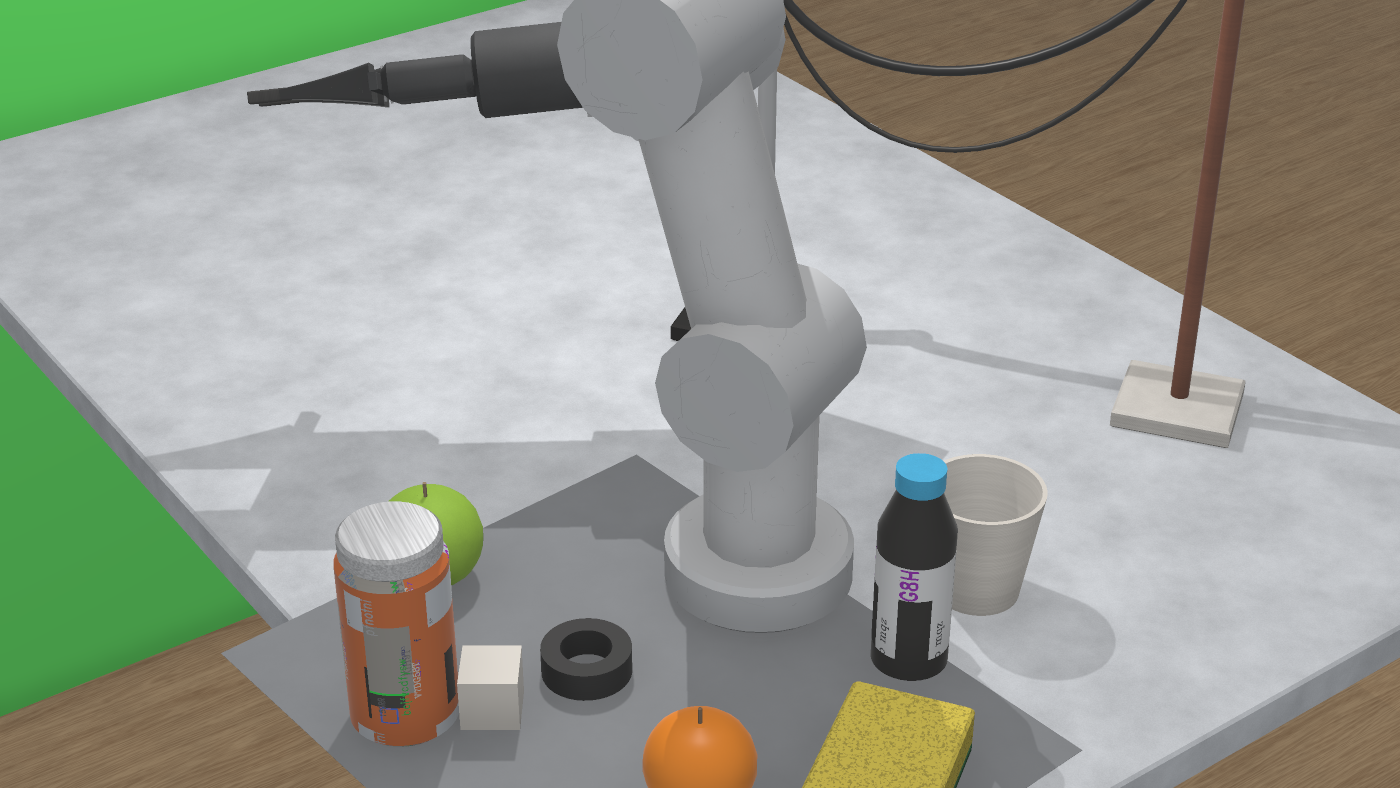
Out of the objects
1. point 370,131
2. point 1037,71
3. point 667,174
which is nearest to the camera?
point 667,174

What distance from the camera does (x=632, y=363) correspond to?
1655mm

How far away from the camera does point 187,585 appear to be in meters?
2.322

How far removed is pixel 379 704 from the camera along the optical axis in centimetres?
127.0

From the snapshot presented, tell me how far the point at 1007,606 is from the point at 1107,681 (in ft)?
0.288

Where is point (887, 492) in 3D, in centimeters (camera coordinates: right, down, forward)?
(12.9, 6.8, 151.4)

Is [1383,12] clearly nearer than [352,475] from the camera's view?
No

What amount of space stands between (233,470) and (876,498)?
44.7cm

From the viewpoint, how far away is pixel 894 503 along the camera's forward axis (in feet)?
4.255

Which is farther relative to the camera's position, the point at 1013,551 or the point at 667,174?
the point at 1013,551

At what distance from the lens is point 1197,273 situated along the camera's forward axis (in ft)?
5.022

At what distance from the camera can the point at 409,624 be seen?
4.069 feet

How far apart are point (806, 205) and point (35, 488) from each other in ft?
2.737

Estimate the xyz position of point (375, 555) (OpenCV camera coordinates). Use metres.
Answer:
(-0.180, 0.090, 1.223)

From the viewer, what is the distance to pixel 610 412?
1.598m

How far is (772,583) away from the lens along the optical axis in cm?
137.0

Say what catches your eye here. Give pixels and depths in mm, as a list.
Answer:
- cube (490, 688): 1289 mm
- jar (396, 623): 1238 mm

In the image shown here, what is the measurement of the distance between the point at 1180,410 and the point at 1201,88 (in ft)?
6.840
